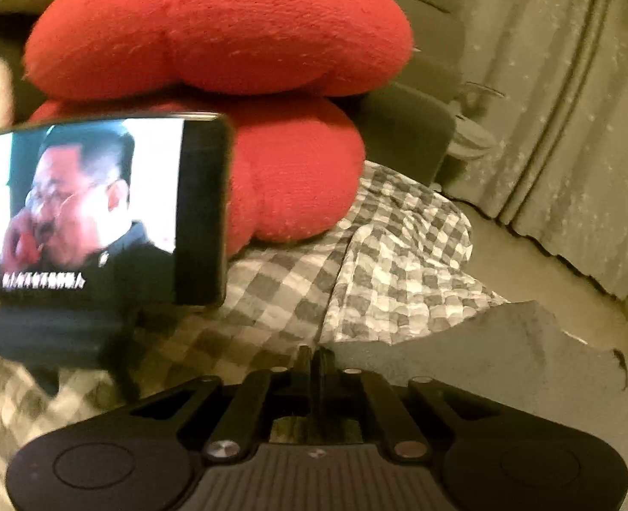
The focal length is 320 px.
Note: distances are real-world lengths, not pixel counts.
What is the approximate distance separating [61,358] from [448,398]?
0.141 metres

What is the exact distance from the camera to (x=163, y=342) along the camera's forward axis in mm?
160

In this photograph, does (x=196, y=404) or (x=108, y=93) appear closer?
(x=196, y=404)

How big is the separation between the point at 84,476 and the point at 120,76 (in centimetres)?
19.8

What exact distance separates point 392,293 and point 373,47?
7.47 inches

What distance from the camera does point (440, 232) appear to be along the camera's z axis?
16.57 inches

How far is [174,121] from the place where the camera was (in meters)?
0.101

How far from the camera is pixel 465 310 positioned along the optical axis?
242 mm

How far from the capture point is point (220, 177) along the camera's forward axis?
0.364ft

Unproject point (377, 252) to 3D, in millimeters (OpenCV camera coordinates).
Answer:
(54, -2, 270)

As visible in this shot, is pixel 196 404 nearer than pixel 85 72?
Yes

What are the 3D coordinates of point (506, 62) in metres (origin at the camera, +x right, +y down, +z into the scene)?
(0.948, -0.986, 1.168)

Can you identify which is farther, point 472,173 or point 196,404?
point 472,173

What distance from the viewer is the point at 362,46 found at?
0.189m

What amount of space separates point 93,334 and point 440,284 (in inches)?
10.53

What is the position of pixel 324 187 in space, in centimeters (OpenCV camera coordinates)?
(0.8, -5.1, 23.5)

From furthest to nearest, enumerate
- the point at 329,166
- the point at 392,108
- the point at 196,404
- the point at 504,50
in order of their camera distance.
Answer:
the point at 504,50 → the point at 392,108 → the point at 329,166 → the point at 196,404

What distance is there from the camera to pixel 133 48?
0.419 ft

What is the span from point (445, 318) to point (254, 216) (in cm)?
15.9

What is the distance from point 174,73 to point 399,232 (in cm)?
26.3

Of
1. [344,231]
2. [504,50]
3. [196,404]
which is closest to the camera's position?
[196,404]

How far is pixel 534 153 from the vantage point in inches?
52.51

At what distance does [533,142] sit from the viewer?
1.301 meters
